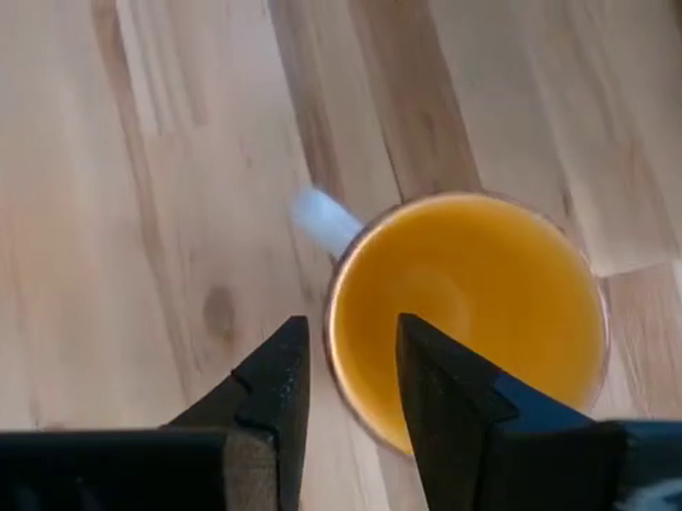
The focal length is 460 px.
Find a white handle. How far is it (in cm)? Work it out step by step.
Location: (323, 219)
Edge pixels: (311, 236), (337, 203)
Size in pixels = √((337 − 311)² + (236 − 203)²) = 42 px
True size ≈ 2.3 cm
Depth = focal length × true size ÷ size in pixels = 460 × 2.3 ÷ 42 = 25.2 cm
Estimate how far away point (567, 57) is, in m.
0.25
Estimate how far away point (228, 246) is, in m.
0.25
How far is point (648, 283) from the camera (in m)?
0.23
